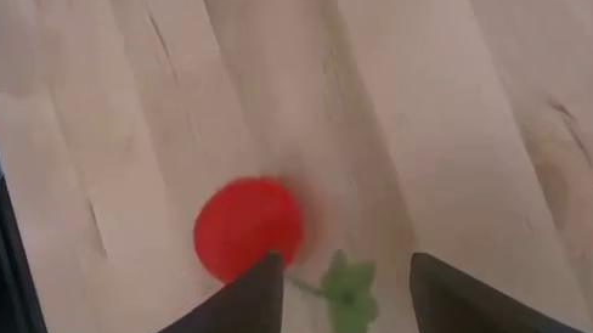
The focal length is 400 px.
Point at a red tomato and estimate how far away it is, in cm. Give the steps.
Pixel: (248, 225)
Edges: (194, 242), (299, 211)
Span in pixels = sqrt((299 - 194)^2 + (242 - 211)^2) = 109 px
Physical span: about 4.0 cm
Distance = focal length * physical span / span in pixels = 400 * 4.0 / 109 = 14.7 cm
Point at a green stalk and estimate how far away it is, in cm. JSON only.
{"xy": [349, 295], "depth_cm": 14.7}
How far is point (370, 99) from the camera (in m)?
0.141
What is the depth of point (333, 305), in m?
0.149
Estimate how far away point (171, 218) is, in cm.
17.6
